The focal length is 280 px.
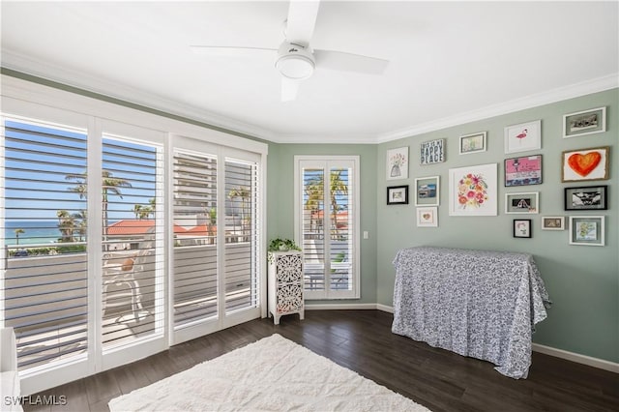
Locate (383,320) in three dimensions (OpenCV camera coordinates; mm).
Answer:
(984, 1524, 3773)

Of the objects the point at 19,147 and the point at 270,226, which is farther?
the point at 270,226

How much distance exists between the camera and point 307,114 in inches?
132

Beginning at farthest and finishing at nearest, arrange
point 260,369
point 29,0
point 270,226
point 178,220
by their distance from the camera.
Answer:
point 270,226 → point 178,220 → point 260,369 → point 29,0

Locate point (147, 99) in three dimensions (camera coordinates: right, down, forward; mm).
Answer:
(-1595, -1052, 2793)

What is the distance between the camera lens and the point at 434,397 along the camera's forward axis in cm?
218

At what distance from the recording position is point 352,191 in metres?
4.25

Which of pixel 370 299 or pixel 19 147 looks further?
pixel 370 299

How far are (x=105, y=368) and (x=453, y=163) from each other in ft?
13.8

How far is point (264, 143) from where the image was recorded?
3.97 meters

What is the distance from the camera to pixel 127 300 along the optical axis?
8.70ft

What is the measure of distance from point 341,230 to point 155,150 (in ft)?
8.58

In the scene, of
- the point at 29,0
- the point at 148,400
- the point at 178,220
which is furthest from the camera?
the point at 178,220

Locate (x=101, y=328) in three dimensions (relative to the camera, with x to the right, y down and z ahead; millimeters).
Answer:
(-1833, 1076, 2496)

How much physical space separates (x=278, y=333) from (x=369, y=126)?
2.87 meters

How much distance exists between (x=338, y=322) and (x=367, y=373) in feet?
3.87

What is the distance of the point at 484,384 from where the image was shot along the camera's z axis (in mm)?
2344

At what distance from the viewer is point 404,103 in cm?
304

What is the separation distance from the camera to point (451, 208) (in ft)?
11.5

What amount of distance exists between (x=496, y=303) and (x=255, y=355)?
2.35 metres

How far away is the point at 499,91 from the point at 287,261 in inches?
118

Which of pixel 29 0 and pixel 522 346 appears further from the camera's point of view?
pixel 522 346

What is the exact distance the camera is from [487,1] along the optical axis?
1597 mm
